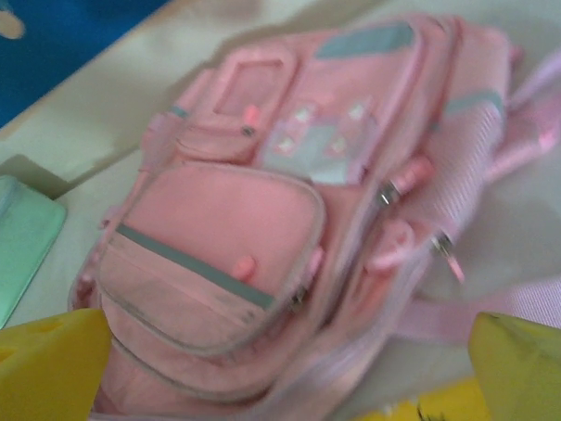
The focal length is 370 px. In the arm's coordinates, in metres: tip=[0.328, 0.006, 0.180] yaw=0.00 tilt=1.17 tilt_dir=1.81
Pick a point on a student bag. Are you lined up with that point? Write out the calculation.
Student bag: at (296, 227)
Where the gripper would land, going straight down: (423, 404)
Error right in the picture ≈ -0.055 m
Error up in the picture ≈ 0.108 m
Picture right, in the arm's axes = (cos(yaw), sin(yaw)) = (cos(0.00), sin(0.00)) = (1.000, 0.000)
Picture up, in the arm's axes = (-sin(yaw), cos(yaw)) = (0.000, 1.000)
Move = error right × picture right + error up × picture up = -0.055 × (1.000, 0.000) + 0.108 × (0.000, 1.000) = (-0.055, 0.108) m
New position = tip + move = (0.328, 0.006) + (-0.055, 0.108) = (0.273, 0.114) m
Length of the move = √((-0.055)² + 0.108²) = 0.121 m
Lined up (within 0.02 m)? 0.121 ≥ 0.02, so no
